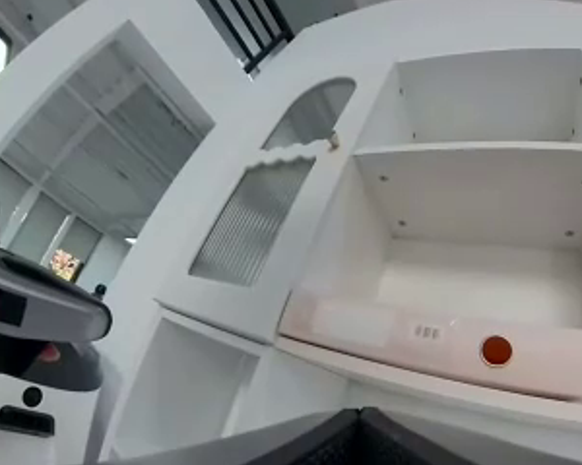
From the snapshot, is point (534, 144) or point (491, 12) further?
point (491, 12)

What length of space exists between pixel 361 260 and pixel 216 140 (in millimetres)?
1273

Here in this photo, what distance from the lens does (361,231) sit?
0.484 meters

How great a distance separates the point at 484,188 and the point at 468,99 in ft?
1.002

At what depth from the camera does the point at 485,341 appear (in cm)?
19.6

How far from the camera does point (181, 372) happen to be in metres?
0.515

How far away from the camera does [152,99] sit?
185.1 centimetres

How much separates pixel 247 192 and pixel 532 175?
1.511 ft

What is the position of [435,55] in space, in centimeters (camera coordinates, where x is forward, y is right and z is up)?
(52.5, 27.8, 38.2)

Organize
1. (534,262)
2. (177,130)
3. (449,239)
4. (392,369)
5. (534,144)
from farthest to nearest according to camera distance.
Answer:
(177,130)
(449,239)
(534,262)
(534,144)
(392,369)

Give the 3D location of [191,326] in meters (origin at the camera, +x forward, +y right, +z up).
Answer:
(0.433, -0.154, -0.137)

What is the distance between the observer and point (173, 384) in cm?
50.2

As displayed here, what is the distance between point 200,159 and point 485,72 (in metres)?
1.299

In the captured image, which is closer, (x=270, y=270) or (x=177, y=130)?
(x=270, y=270)

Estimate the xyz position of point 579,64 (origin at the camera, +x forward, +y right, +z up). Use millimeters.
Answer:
(352, 503, 345)

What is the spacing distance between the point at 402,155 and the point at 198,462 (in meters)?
0.431

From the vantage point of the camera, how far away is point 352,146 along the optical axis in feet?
1.476

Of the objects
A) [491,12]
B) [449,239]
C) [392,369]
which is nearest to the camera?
[392,369]

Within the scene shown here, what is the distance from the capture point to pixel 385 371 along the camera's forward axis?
0.240m

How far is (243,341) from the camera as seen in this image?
0.360m

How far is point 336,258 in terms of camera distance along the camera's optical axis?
0.425 meters

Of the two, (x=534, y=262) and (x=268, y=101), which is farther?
(x=268, y=101)

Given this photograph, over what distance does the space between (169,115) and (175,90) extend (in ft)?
0.873
